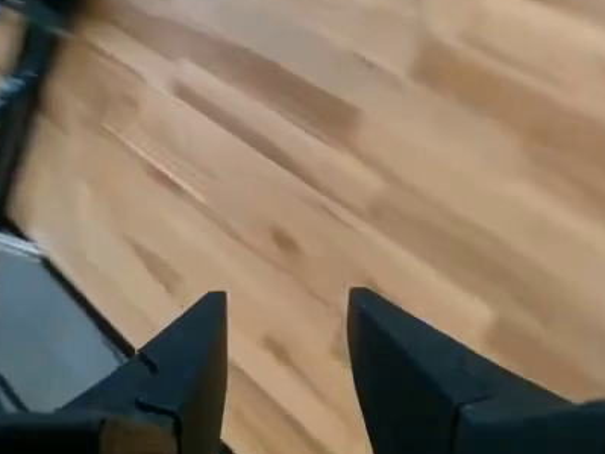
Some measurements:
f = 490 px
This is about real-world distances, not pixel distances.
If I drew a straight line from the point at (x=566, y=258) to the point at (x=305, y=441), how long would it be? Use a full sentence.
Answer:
From the point at (x=566, y=258) to the point at (x=305, y=441) it is 31.0 cm.
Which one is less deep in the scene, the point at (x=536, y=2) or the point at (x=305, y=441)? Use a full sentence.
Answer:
The point at (x=536, y=2) and the point at (x=305, y=441) differ in depth, and the closer of them is the point at (x=536, y=2).
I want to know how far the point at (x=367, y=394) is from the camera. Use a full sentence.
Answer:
The distance from the camera to the point at (x=367, y=394) is 9.5 cm.
